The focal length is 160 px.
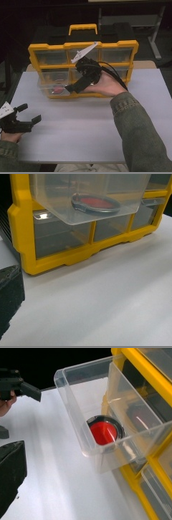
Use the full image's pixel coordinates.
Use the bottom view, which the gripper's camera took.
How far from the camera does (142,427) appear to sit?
18.2 cm

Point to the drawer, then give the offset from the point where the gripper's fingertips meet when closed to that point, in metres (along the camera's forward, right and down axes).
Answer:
[78, 387], offset (0.107, -0.020, -0.072)

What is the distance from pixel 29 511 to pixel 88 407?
0.22m

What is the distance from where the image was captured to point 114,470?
1.074ft

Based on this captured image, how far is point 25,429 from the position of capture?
0.39 m

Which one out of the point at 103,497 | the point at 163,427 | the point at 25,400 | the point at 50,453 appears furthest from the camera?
the point at 25,400

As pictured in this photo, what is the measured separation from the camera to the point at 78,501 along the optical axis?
0.967ft

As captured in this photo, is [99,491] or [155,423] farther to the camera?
[99,491]

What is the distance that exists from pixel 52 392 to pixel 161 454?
0.36 meters

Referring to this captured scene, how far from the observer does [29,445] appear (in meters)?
0.36

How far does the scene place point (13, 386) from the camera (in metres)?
0.28

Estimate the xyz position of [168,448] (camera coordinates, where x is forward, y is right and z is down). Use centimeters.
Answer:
(18.3, 9.8, 1.7)

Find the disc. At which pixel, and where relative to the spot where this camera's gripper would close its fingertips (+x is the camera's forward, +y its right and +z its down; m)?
(103,432), offset (0.120, 0.017, -0.009)

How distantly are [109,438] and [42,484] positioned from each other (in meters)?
0.18

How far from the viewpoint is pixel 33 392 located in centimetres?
28.5

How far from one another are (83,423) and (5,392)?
8.58 inches

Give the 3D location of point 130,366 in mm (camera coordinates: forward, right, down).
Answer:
(221, 64, -96)

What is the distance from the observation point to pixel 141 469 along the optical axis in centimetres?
24.3

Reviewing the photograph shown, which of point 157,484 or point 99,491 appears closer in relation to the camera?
point 157,484
